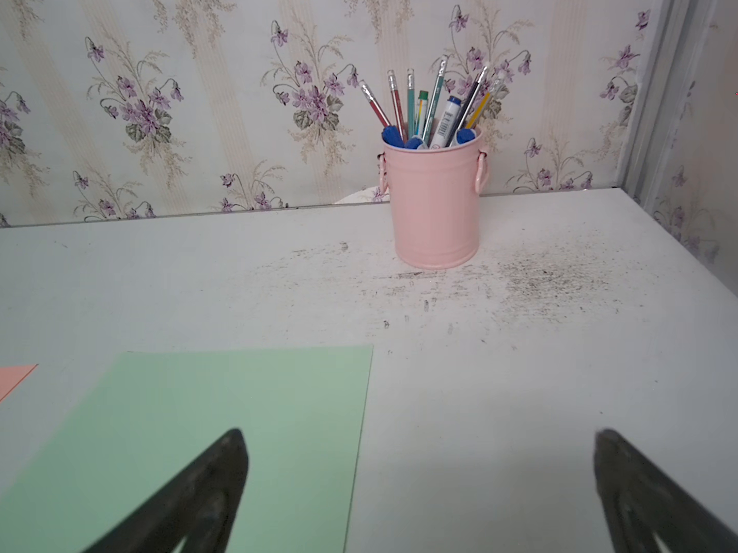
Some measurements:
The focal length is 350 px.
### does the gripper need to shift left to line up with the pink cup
Nope

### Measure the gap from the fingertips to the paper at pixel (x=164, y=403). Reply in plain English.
Close to 0.241 metres.

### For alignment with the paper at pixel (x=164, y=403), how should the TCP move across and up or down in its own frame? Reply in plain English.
Move 0.180 metres left and 0.115 metres down.

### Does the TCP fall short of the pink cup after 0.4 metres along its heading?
Nope

